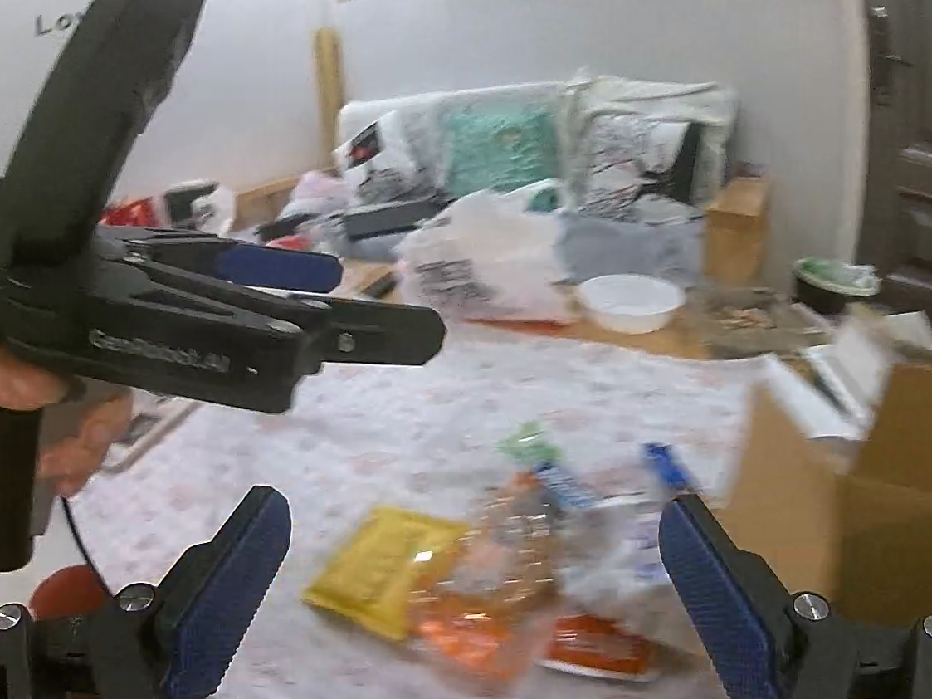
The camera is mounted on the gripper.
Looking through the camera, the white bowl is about 68.0 centimeters away.
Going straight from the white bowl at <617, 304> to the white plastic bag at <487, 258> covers 19.6 centimeters.
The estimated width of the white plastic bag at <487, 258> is 20.8 centimeters.
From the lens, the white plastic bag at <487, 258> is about 62.0 centimeters away.
